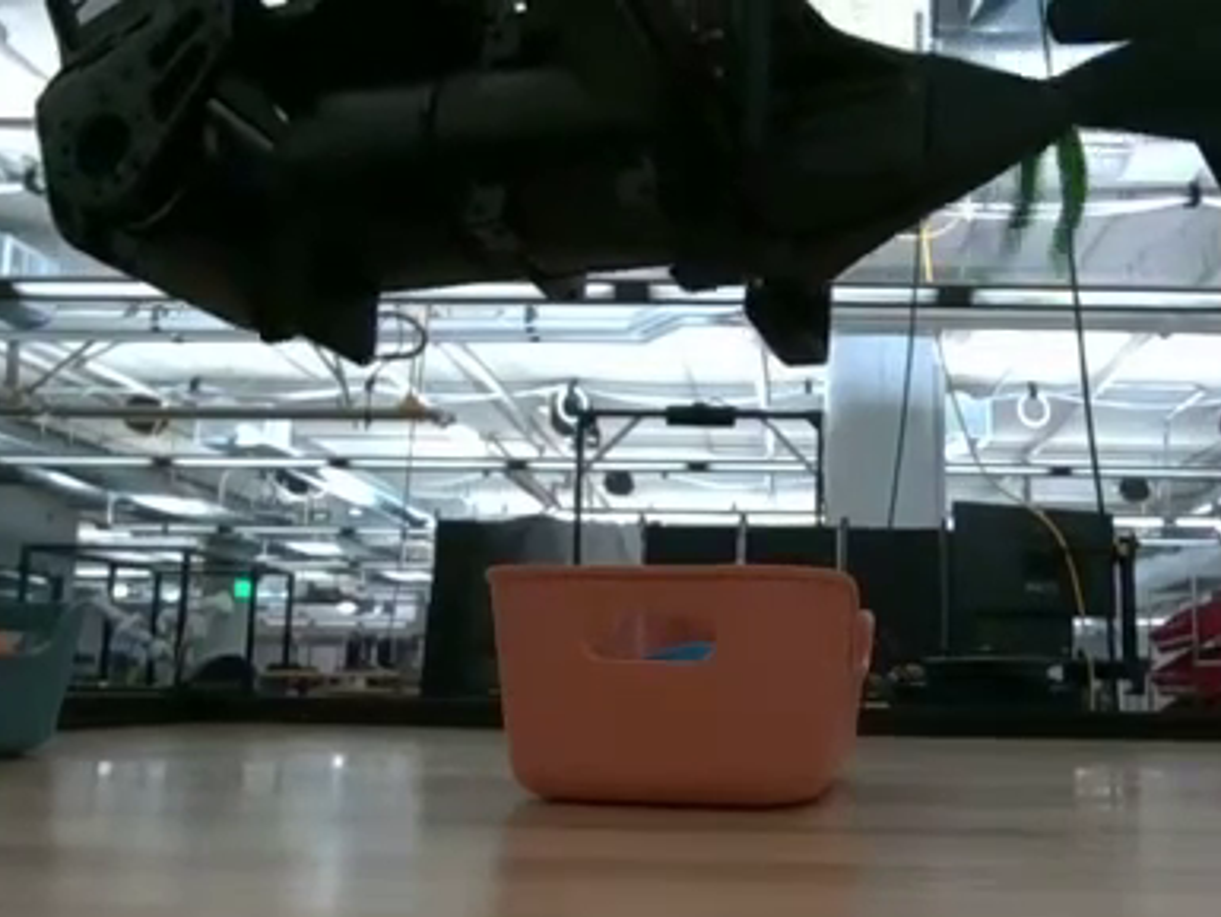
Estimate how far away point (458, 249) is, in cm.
27.9
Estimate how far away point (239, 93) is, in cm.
31.9
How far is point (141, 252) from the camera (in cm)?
28.8
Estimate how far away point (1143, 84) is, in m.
0.29
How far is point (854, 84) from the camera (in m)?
0.25
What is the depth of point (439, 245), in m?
0.28
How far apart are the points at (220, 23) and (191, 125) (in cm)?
2.8
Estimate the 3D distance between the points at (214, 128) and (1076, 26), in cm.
23.2
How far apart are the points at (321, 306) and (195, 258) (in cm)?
3.9
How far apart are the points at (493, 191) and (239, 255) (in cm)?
9.3
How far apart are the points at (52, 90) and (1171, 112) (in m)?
0.32
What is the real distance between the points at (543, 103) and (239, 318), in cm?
13.8
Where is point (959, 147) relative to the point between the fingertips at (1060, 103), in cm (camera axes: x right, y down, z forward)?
-2.5, 1.3, -0.5
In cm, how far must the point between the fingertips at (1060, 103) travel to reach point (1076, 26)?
3.0
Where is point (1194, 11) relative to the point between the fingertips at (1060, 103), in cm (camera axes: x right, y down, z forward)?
3.4, -2.4, 0.3
